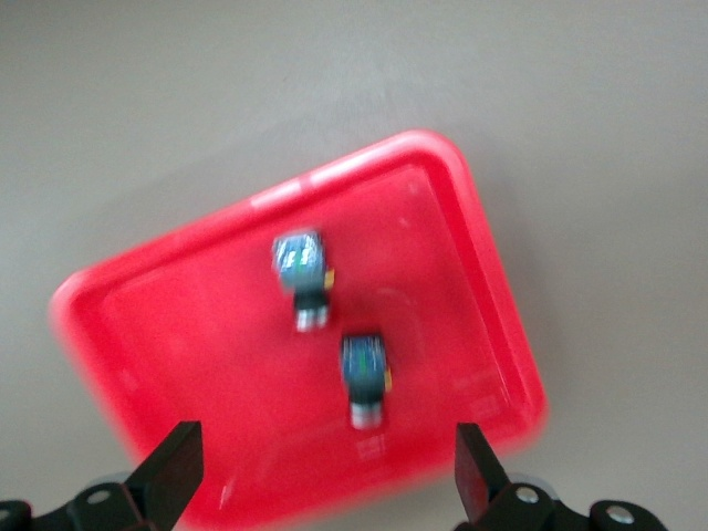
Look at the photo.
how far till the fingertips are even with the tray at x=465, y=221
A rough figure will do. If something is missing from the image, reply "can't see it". 158 mm forward.
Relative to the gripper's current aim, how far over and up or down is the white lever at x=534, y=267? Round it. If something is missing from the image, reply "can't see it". can't see it
